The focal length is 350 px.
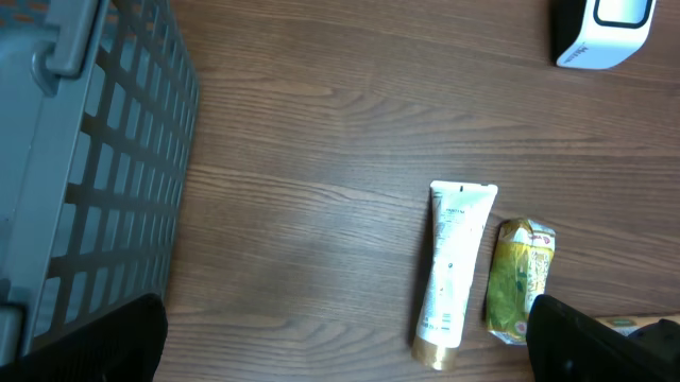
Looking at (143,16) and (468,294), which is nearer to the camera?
(143,16)

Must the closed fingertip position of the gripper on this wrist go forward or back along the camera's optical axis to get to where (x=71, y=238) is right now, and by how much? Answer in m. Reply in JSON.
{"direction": "forward", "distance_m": 0.076}

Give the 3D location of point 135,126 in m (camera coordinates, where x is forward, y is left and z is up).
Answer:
(0.225, 0.136, 0.043)

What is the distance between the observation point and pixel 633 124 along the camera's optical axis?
473 millimetres

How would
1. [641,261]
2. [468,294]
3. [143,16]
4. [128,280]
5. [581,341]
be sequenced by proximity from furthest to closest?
[641,261] > [468,294] > [128,280] > [143,16] > [581,341]

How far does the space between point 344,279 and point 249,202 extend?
14.4 cm

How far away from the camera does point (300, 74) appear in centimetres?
43.0

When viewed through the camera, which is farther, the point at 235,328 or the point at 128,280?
the point at 235,328

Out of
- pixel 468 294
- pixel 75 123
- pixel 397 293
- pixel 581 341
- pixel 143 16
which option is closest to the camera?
pixel 581 341

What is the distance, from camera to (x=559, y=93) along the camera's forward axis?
0.467 metres

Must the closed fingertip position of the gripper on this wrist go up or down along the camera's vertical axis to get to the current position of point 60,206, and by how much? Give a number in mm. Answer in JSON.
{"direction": "up", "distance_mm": 27}

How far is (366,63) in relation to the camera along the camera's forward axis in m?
0.441

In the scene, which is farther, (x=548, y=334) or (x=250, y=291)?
(x=250, y=291)

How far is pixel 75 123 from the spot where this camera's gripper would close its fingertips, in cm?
15.6

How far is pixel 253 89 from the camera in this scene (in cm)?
42.1

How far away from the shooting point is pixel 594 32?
0.414 meters

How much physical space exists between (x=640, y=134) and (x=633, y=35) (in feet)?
0.447

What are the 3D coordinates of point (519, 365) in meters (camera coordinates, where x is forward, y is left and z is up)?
(0.415, -0.215, -0.211)

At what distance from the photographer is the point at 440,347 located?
35.9 centimetres

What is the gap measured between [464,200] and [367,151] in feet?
0.423

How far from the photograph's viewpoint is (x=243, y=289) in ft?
1.285

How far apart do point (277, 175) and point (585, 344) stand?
367mm

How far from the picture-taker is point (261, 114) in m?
0.418

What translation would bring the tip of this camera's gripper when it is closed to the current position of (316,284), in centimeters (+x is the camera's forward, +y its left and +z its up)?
(30.6, 2.9, -7.4)

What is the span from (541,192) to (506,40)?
0.694 feet

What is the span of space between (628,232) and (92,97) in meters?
0.587

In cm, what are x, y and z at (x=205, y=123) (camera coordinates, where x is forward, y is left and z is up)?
(40.9, 16.2, 8.1)
